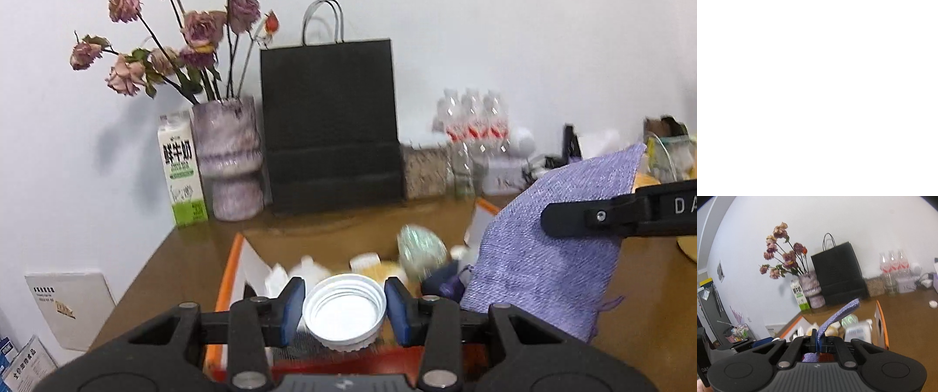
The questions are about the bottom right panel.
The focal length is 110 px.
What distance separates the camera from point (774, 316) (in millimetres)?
1182

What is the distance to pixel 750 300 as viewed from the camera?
127.8cm

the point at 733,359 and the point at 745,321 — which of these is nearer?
the point at 733,359

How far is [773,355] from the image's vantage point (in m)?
0.064

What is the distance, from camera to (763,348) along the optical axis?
72mm

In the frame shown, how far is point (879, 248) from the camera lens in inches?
20.70

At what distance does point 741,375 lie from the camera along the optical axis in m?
0.037

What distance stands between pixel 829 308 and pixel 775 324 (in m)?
0.829

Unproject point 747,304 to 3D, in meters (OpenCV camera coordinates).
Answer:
(-0.999, -0.008, 1.355)

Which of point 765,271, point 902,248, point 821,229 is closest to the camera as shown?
point 902,248

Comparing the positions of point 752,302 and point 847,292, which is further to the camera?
point 752,302

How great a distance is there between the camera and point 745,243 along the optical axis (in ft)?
3.017

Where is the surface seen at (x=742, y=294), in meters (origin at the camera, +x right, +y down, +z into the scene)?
(-1.059, -0.154, 1.310)

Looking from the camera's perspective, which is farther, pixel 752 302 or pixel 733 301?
pixel 733 301

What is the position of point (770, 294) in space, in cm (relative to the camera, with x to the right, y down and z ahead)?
(-48.7, -10.4, 106.5)

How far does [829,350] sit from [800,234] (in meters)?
0.811

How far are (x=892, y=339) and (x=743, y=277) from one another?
5.015ft

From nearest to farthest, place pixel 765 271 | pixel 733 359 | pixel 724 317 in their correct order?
pixel 733 359 → pixel 765 271 → pixel 724 317

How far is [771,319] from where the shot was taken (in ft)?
4.036

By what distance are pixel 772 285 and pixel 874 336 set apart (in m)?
0.960

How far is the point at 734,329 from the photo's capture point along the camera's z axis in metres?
1.468

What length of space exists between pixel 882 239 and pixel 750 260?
1.223 metres
